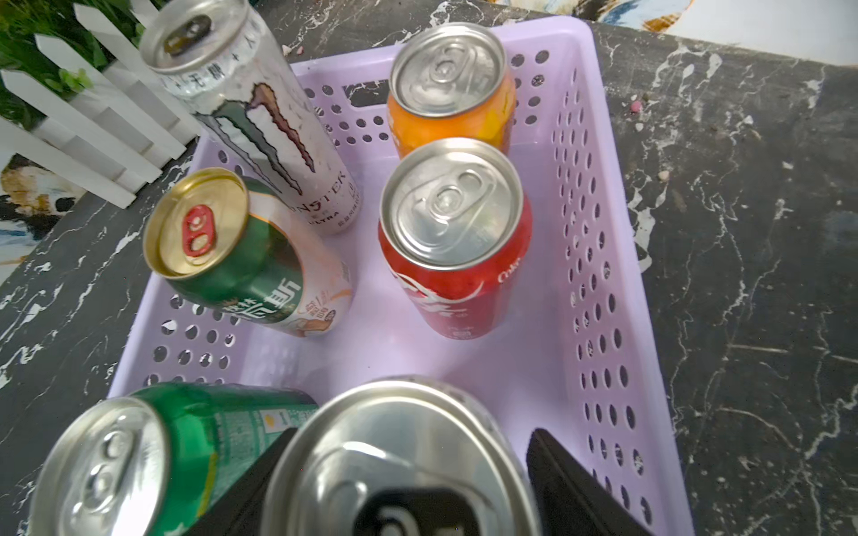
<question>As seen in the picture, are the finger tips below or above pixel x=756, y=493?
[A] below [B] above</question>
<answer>B</answer>
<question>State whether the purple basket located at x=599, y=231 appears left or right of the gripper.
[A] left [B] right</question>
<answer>B</answer>
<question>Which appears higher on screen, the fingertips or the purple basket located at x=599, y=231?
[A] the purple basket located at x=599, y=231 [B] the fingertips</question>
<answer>A</answer>
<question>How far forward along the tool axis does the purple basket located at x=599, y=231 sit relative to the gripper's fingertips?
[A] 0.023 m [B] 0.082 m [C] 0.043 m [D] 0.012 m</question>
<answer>B</answer>
